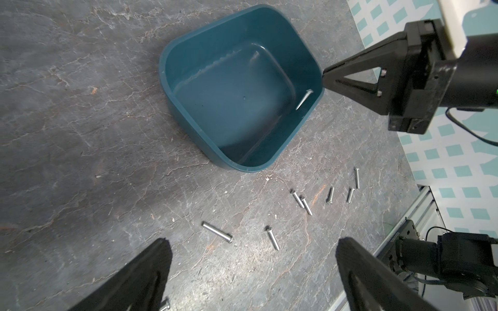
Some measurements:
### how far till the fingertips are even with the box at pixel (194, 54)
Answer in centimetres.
~18.3 centimetres

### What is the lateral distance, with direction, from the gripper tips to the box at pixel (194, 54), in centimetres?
7.1 centimetres to the left

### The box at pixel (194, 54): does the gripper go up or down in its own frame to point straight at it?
up

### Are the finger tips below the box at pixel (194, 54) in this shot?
yes

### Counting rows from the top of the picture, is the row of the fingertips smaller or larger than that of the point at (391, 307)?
smaller

